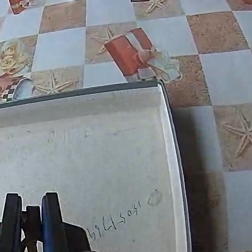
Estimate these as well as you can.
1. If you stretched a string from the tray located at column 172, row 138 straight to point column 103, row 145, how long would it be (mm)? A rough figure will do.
66 mm
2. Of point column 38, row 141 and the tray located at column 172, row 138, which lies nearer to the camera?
the tray located at column 172, row 138
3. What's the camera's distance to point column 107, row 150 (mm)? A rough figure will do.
256 mm
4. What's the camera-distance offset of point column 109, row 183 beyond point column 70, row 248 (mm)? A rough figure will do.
156 mm
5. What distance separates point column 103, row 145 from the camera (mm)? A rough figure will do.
258 mm
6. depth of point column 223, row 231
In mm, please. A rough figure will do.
212 mm
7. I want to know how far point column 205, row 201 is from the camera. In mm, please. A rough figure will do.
226 mm
